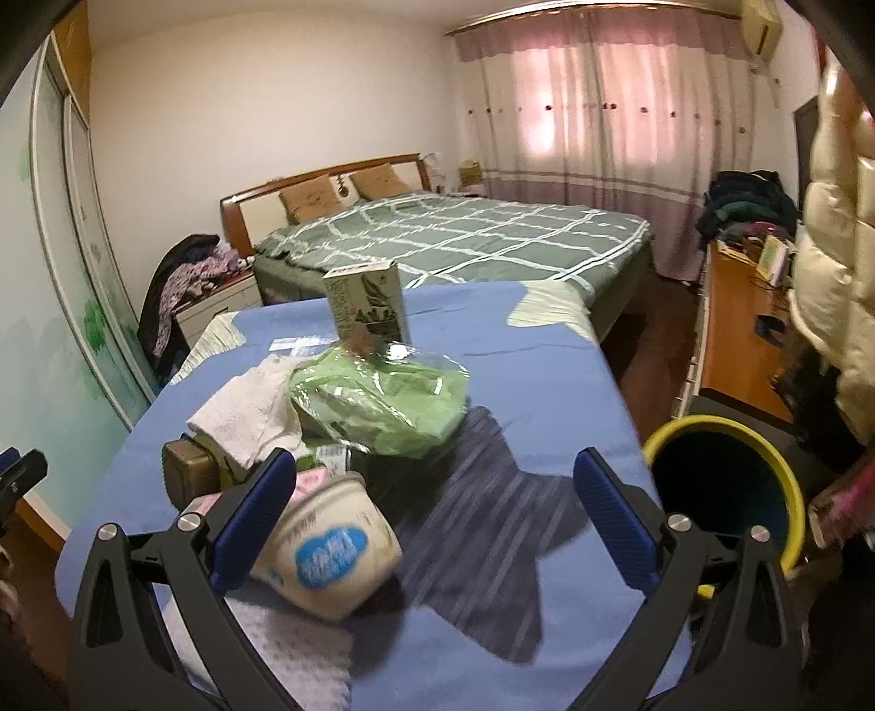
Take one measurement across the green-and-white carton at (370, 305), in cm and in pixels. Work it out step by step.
Real size ≈ 7.8 cm
Edge pixels: (331, 313), (403, 300)
Apparent size = √((403 - 331)² + (313 - 300)²) = 73 px
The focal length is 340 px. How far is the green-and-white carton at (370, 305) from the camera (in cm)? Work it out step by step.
Depth = focal length × real size / apparent size = 340 × 7.8 / 73 = 36.3 cm
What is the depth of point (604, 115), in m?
2.019
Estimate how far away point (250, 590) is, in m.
0.165
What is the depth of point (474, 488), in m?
0.238
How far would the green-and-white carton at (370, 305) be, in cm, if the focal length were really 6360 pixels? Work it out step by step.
Depth = focal length × real size / apparent size = 6360 × 7.8 / 73 = 679.6 cm
